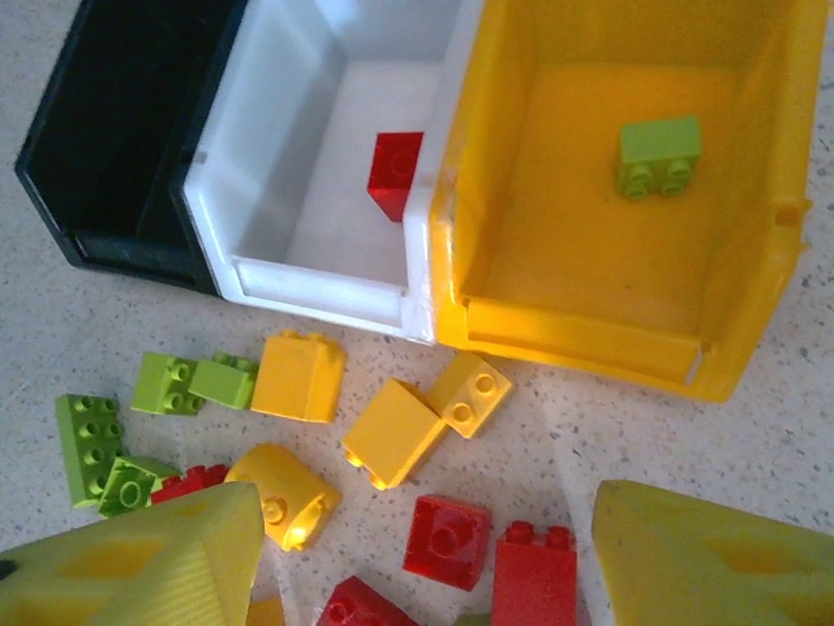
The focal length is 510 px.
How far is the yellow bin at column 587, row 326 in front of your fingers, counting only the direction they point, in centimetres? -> 11.1 cm
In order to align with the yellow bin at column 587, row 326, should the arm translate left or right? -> right
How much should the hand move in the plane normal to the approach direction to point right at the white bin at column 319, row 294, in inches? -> 2.0 in to the left, then 1.0 in down
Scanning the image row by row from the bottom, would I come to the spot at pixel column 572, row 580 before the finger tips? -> yes
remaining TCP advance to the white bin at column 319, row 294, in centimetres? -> 15.8 cm
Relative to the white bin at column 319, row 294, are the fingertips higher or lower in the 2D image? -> lower
